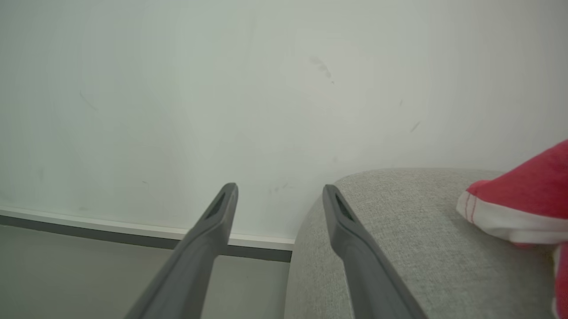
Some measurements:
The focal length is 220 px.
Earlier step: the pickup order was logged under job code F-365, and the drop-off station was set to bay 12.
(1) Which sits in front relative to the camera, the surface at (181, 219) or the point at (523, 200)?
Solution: the point at (523, 200)
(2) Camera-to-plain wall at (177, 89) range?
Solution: about 34.0 cm
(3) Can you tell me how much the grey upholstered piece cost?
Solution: I can't tell its price from what I see.
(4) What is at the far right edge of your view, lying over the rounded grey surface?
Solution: A piece of fabric
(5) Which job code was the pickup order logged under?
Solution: The pickup order was logged under job code F-365.
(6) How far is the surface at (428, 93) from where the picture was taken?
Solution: about 31.6 cm
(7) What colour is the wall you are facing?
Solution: White, slightly greenish
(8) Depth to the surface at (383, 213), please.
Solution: about 16.9 cm
